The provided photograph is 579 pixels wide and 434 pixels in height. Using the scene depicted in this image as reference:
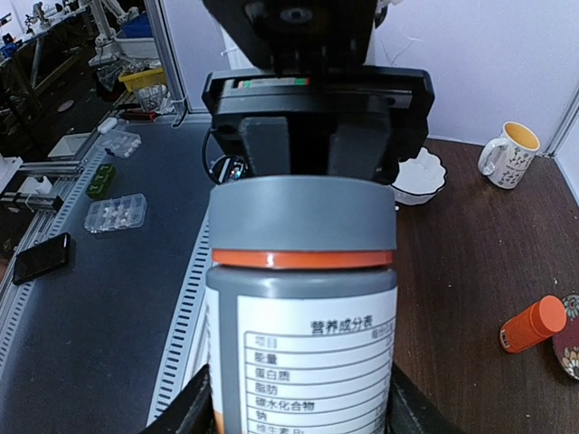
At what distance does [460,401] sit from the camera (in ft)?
1.059

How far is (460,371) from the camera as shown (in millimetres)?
349

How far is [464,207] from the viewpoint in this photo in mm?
523

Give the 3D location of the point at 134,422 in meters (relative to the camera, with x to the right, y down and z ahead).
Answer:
(-0.220, 0.287, 0.316)

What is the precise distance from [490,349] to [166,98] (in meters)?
0.903

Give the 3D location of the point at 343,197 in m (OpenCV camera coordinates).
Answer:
(0.010, -0.004, 0.063)

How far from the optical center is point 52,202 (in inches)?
21.16

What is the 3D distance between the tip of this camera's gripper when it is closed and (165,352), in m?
0.373

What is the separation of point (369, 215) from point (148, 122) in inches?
31.62

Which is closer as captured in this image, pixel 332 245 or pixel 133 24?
pixel 332 245

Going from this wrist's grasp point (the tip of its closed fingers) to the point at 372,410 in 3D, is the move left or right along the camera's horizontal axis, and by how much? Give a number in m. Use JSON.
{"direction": "right", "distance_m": 0.017}

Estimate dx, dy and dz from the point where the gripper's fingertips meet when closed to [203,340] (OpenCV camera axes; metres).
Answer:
(-0.130, 0.123, 0.304)

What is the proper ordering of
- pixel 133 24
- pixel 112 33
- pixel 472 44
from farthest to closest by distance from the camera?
pixel 112 33
pixel 133 24
pixel 472 44

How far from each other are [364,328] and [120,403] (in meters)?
0.449

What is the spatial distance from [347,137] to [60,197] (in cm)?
74.2

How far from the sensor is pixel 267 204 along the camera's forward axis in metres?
0.062

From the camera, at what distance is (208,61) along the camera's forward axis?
62.1 centimetres

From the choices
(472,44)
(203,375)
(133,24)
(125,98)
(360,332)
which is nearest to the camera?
(360,332)

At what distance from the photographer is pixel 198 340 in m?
0.396

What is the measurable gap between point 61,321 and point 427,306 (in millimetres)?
600

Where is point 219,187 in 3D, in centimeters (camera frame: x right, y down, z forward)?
(-1.8, -0.6, 7.2)

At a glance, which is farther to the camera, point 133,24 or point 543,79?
point 133,24

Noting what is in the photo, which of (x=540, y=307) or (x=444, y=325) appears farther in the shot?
(x=444, y=325)

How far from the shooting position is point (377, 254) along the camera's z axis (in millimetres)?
67

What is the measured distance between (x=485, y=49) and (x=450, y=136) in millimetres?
253

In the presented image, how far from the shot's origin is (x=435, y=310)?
0.410m

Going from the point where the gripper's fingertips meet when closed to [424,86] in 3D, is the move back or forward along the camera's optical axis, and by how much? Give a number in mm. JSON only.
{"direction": "forward", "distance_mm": 26}
